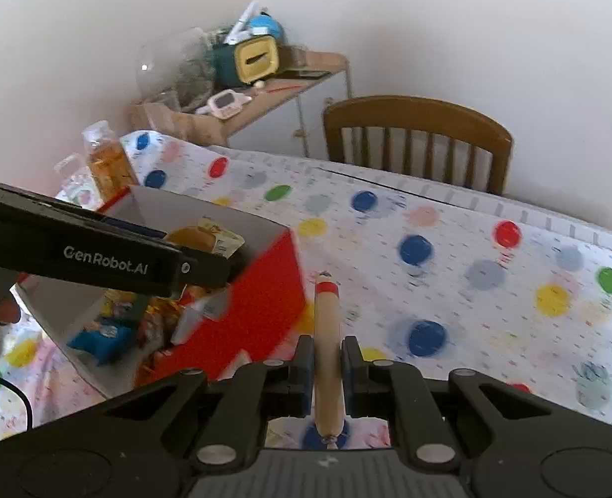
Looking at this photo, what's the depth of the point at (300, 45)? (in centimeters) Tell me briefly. It's about 116.1 cm away.
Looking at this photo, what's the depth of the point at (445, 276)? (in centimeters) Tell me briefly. It's about 40.3 cm away.
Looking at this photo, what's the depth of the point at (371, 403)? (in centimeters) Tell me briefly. It's about 8.5 cm away.
